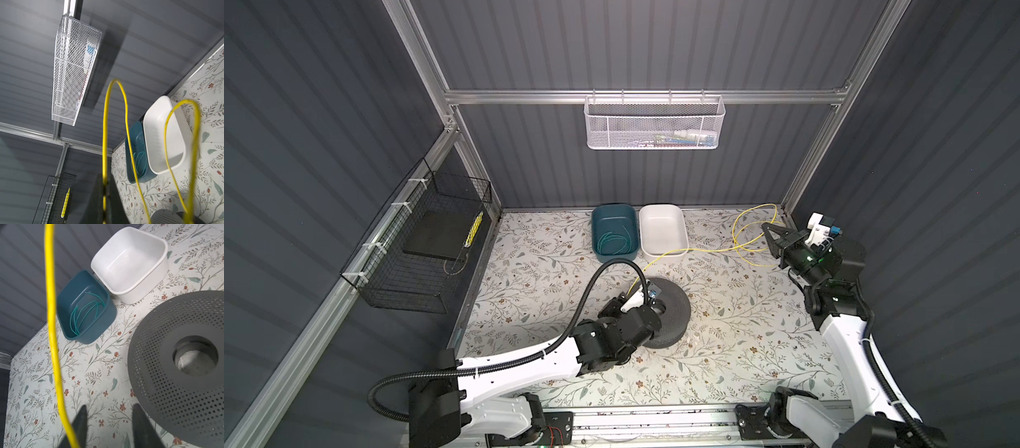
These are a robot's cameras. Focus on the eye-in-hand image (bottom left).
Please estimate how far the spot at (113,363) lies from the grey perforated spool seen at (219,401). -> Roughly 209 mm
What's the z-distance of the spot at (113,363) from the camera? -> Roughly 330 mm
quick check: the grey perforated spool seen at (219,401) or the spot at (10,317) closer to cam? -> The grey perforated spool seen at (219,401)
